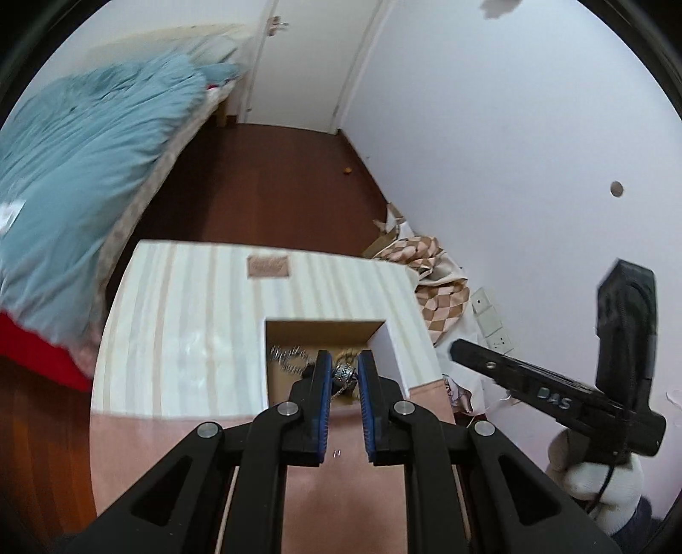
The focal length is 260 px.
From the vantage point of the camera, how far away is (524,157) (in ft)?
2.11

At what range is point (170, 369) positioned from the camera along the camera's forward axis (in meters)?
0.29

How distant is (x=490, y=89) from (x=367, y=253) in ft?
2.96

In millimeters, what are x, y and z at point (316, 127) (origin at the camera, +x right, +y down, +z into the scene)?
(-240, -1509, 2103)

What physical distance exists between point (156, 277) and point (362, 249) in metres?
1.03

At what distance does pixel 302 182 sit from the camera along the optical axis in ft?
4.91

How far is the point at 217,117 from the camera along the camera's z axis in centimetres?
167.0

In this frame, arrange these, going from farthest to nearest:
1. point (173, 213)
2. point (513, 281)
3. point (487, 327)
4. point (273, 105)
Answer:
point (273, 105) → point (173, 213) → point (487, 327) → point (513, 281)

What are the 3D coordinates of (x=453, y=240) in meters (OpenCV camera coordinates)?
(0.462, -0.206, 1.013)

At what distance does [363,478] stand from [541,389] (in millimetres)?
288

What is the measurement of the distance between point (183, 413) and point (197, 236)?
3.079ft

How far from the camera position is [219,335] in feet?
1.15

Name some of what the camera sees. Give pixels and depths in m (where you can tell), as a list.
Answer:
- box label [268, 266]: 0.457 m
- chain [343, 376]
- blanket [81, 141]

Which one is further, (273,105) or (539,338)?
(273,105)

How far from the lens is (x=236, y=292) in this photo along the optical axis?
40.4 cm

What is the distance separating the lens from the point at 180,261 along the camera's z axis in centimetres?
40.0

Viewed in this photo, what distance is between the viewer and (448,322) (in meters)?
0.83

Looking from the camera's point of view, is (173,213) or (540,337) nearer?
(540,337)
